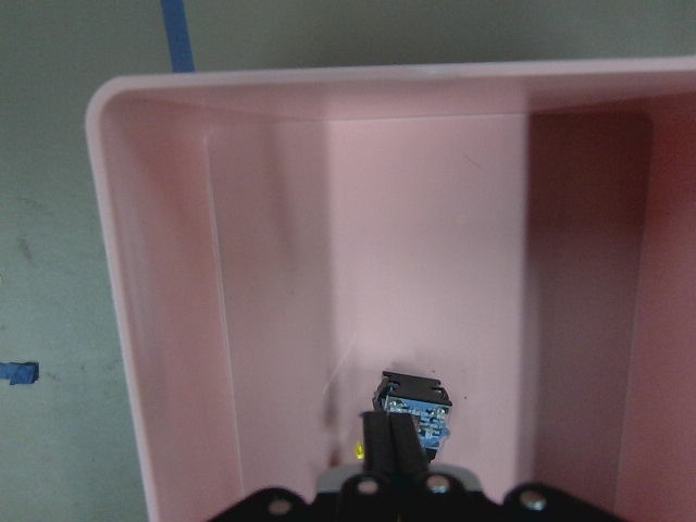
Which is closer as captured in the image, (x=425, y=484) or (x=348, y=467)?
(x=425, y=484)

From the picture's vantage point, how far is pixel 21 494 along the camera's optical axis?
0.926ft

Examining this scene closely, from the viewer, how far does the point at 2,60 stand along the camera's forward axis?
23.1 cm

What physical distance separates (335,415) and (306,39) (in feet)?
0.629

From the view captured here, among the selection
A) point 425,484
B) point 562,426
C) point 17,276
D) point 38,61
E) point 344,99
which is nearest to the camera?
point 425,484

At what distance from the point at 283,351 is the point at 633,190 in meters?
0.196

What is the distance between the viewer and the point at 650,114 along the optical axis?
0.242 meters

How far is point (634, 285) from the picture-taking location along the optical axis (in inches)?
10.41

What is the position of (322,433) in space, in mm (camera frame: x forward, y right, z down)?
(277, -15, 94)

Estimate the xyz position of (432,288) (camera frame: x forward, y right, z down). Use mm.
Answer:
(261, 43, 13)

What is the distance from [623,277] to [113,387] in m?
0.276

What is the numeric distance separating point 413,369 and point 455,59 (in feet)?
0.516

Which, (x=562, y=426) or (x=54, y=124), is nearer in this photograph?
(x=54, y=124)

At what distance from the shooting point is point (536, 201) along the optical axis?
0.252 meters

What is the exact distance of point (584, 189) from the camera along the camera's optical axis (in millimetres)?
252

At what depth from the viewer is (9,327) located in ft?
0.853

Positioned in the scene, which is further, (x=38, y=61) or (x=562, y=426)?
(x=562, y=426)

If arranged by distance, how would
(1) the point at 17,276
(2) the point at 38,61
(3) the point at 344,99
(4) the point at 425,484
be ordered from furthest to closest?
(1) the point at 17,276
(2) the point at 38,61
(3) the point at 344,99
(4) the point at 425,484

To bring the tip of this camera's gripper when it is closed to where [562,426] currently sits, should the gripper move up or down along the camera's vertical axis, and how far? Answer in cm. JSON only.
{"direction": "down", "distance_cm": 3.4}

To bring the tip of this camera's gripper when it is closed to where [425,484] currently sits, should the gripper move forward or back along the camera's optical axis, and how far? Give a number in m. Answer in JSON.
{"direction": "back", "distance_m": 0.048}

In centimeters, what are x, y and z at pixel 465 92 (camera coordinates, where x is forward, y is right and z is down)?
(17.7, 4.1, -6.0)

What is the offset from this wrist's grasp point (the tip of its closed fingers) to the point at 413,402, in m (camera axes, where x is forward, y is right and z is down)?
(0.085, 0.019, 0.010)

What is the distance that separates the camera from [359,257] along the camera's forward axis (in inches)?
10.06

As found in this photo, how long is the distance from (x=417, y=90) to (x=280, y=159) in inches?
3.74

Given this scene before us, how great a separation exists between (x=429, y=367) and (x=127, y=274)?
167 millimetres

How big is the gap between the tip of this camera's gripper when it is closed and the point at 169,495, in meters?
0.085

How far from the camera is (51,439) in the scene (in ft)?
0.903
